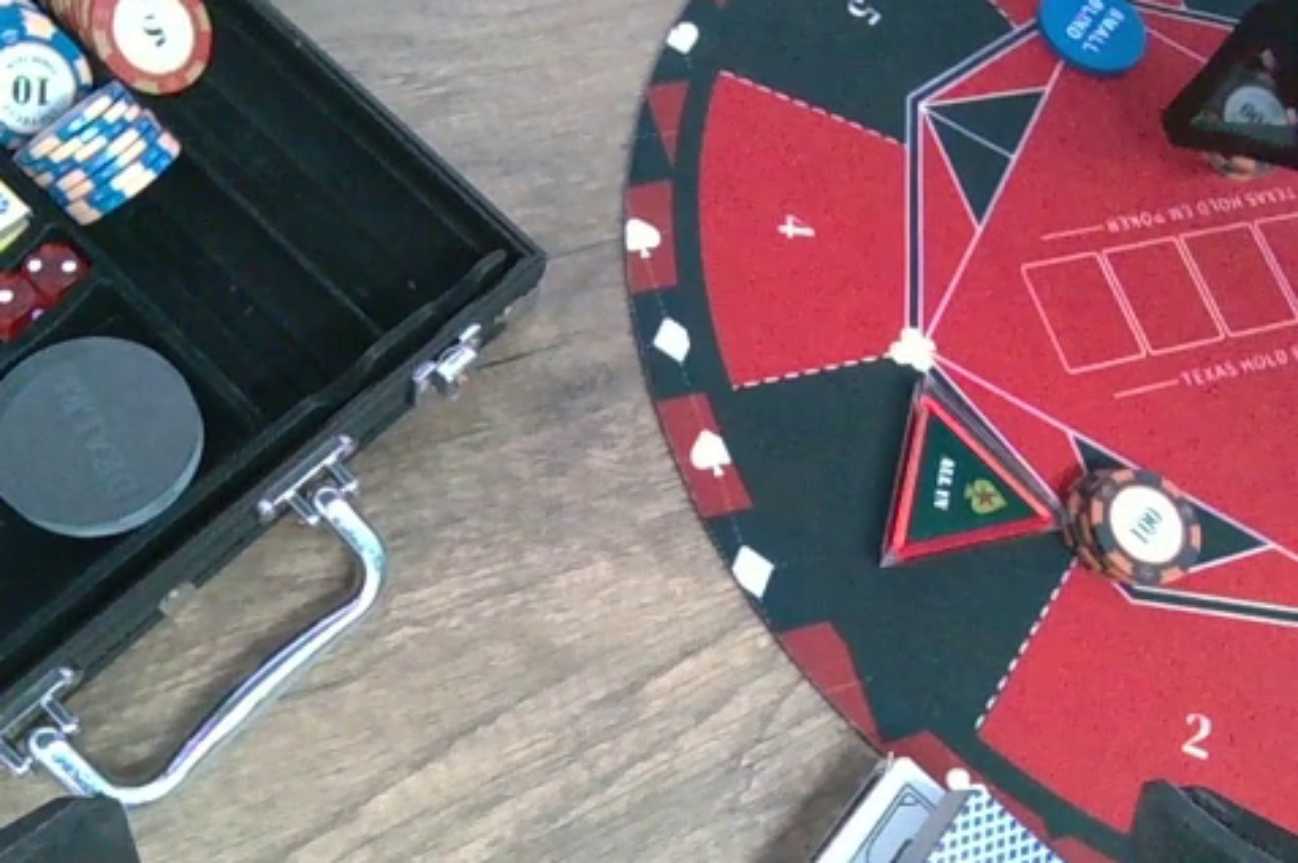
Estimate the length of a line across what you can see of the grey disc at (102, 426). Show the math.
Physical span ≈ 6.0 cm
Edges: (16, 513), (168, 361)
Span in the image = √((168 - 16)² + (513 - 361)²) = 215 px
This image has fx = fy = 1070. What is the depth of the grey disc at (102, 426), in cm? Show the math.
Distance = focal length × physical span / span in the image = 1070 × 6.0 / 215 = 29.9 cm
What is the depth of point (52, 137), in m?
0.313
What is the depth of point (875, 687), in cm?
33.4
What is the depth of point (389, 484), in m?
0.334
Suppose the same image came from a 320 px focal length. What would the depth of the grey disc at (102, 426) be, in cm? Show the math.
Distance = focal length × physical span / span in the image = 320 × 6.0 / 215 = 8.9 cm
